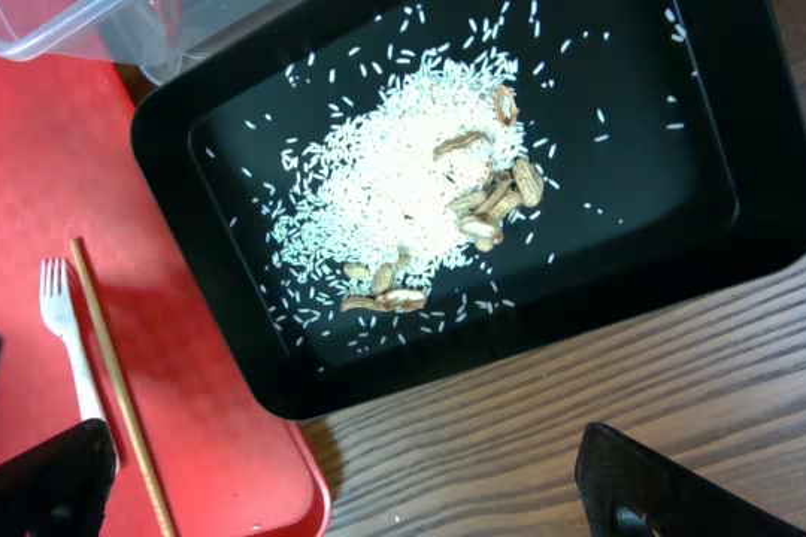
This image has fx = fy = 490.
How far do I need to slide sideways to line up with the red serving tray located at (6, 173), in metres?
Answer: Left: 0.220m.
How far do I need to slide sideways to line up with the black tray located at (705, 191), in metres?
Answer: Right: 0.172m.
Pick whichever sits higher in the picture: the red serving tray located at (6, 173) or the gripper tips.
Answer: The red serving tray located at (6, 173).
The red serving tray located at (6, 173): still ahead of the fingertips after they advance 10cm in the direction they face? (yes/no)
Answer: Yes.
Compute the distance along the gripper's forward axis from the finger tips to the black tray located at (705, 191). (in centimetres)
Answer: 15.5cm.
